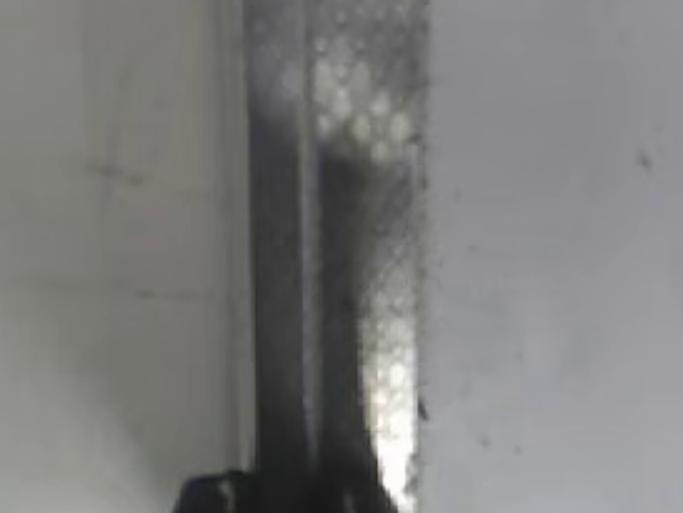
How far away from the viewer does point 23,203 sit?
10.8 cm

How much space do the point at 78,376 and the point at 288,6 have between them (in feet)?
0.131

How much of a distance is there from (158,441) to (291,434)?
0.014 meters

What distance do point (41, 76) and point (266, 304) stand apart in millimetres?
28

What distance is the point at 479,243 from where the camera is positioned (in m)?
0.111

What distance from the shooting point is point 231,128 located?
106 millimetres

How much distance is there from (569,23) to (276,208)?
29 millimetres

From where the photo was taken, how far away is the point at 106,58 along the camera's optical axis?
105mm

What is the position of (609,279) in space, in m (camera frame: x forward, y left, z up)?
(0.115, -0.024, -0.002)

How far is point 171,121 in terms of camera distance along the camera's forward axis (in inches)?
4.19

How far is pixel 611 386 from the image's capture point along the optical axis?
11.9 centimetres

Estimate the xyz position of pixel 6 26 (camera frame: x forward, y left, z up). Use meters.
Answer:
(0.103, 0.029, 0.020)

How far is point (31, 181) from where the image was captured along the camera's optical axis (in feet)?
0.354

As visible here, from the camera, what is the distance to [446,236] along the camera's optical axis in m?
0.110

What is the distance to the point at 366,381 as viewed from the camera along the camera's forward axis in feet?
0.370

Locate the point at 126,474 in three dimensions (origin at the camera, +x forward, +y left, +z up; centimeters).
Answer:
(11.9, 2.1, -2.1)
